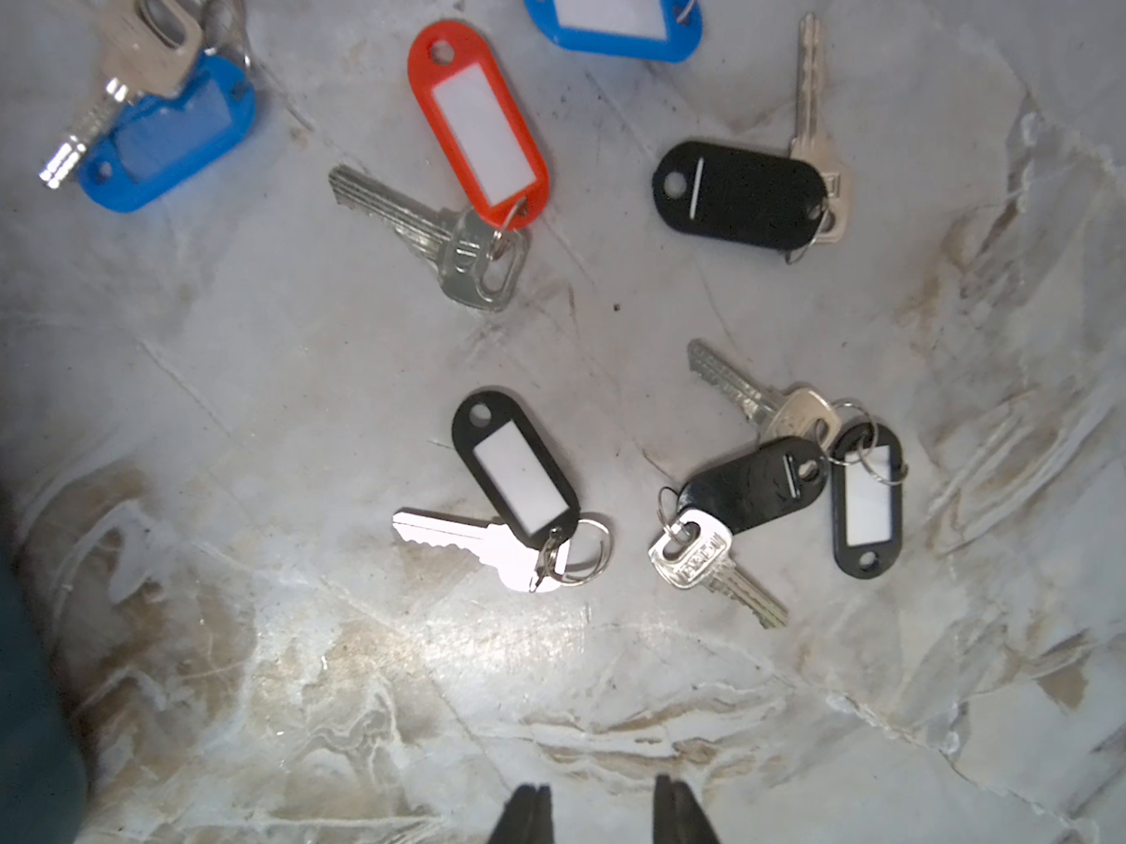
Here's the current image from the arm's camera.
Answer right or left: where is the blue-tagged key @ column 165, row 139 relative to the black-tagged key @ column 735, row 195 in the photo?
left
Imagine someone sliding the black-tagged key @ column 735, row 195 over to the red-tagged key @ column 458, row 84. Right or left, in the image?
left
